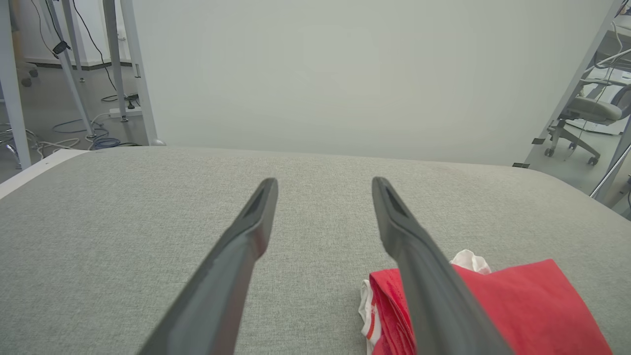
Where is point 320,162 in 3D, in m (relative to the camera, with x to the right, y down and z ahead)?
(0.010, -0.015, 0.457)

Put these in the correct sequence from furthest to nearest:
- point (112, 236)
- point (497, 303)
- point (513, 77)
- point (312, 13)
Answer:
point (513, 77)
point (312, 13)
point (112, 236)
point (497, 303)

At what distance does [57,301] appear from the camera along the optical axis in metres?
0.19

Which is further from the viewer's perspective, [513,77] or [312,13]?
[513,77]

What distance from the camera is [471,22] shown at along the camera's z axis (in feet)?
1.90

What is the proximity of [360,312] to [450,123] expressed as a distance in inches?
26.68

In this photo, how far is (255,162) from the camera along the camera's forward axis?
427 millimetres

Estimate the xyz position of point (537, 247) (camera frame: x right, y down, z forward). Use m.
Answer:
(0.303, 0.105, 0.314)

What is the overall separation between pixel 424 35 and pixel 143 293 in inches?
28.78

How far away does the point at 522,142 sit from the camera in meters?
0.76

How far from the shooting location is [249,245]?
7.5 centimetres

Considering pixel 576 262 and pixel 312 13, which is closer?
pixel 576 262

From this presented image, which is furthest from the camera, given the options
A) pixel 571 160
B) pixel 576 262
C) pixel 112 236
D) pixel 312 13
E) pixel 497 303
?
pixel 571 160

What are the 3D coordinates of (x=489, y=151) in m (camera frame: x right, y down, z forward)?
(0.568, -0.063, 0.768)

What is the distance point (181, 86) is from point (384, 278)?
0.69 metres

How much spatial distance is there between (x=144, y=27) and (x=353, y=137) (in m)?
0.61

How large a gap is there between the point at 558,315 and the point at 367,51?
0.61m

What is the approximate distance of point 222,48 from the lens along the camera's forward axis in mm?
598

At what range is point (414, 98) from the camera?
2.214 feet

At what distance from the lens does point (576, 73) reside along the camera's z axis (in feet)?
2.11

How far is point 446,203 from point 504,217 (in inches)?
3.50

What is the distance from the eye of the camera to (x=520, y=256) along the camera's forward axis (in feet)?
0.97

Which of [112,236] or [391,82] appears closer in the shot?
[112,236]
